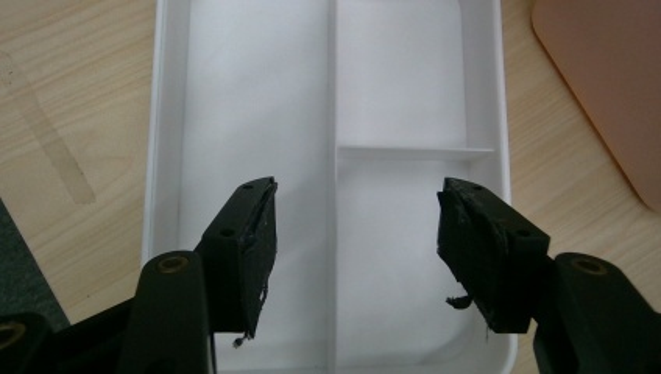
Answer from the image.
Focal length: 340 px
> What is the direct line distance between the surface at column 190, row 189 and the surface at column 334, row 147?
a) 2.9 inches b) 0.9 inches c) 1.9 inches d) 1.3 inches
a
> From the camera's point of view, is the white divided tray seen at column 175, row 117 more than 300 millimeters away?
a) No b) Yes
a
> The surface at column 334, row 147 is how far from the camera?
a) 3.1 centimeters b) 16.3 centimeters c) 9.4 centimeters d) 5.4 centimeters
b
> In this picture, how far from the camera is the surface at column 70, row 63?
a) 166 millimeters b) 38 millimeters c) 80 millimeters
a
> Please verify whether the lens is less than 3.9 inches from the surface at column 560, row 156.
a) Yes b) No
b
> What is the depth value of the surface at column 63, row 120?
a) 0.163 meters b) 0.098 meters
a
